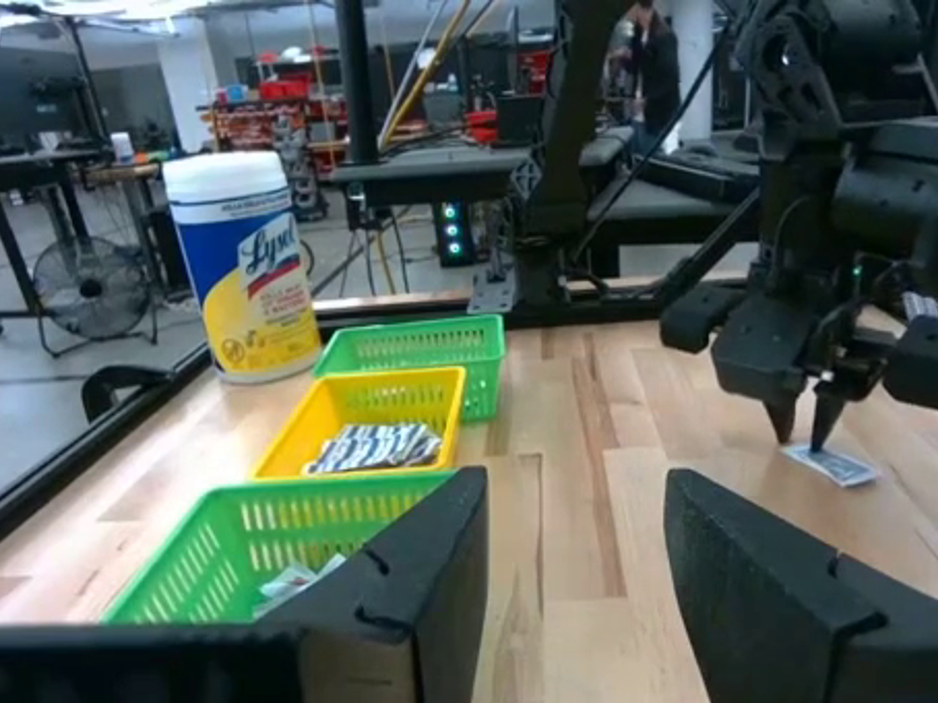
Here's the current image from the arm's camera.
Q: Taking x to grow rightward, would the offset dx = x_centre - x_object for the fan be negative or positive?
A: Positive.
Q: To tow the fan toward the nearer side edge of the picture, do you pull it left?
A: Yes.
